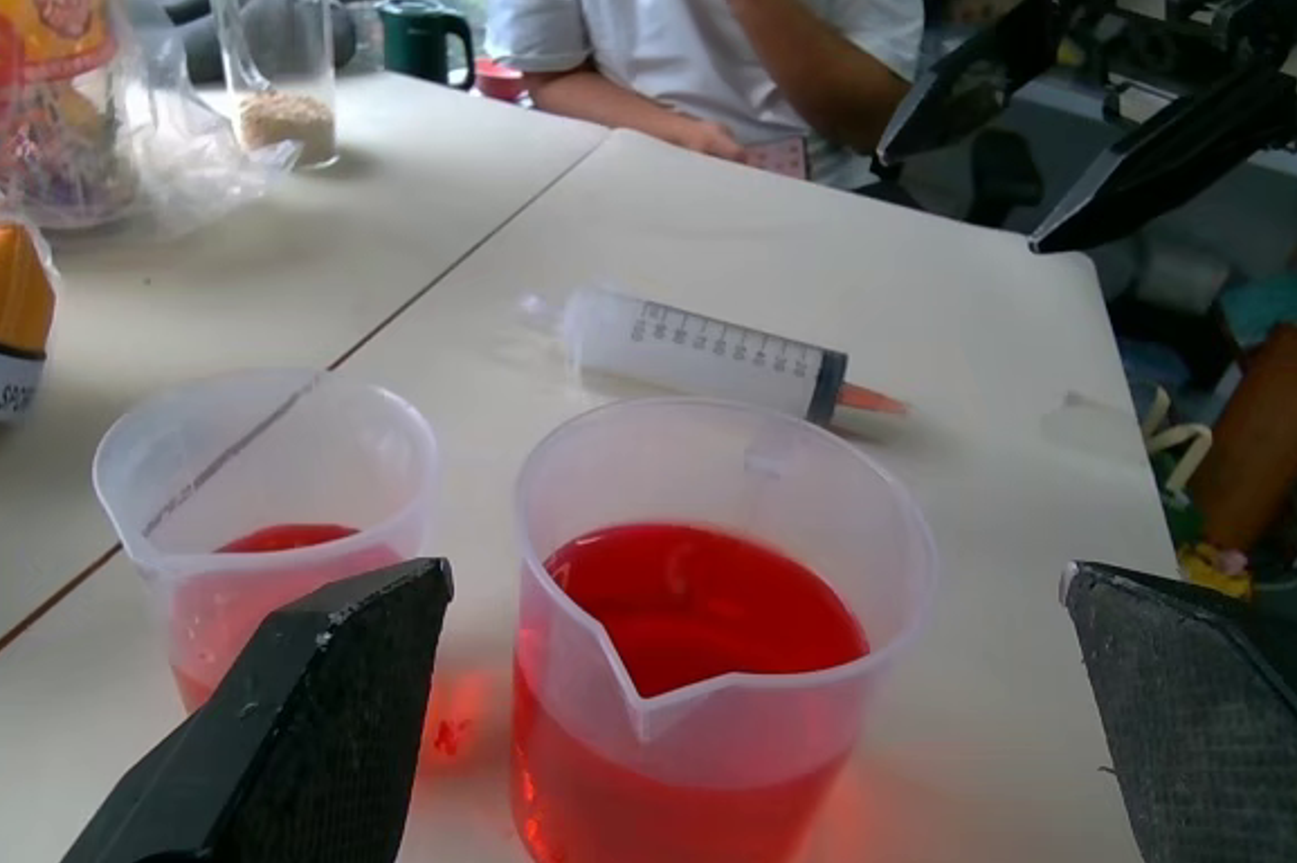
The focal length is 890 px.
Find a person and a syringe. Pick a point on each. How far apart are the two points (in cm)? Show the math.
Person: at (697, 48), depth ≈ 94.8 cm
Syringe: at (706, 353), depth ≈ 40.6 cm
Difference across the image ≈ 43.9 cm
Depth difference = 94.8 − 40.6 = 54.2 cm
Straight-line distance = √(difference across the image² + depth difference²) = √(43.9² + 54.2²) = 69.7 cm
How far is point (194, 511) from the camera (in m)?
0.230
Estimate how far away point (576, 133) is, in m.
0.708
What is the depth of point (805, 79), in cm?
94.8
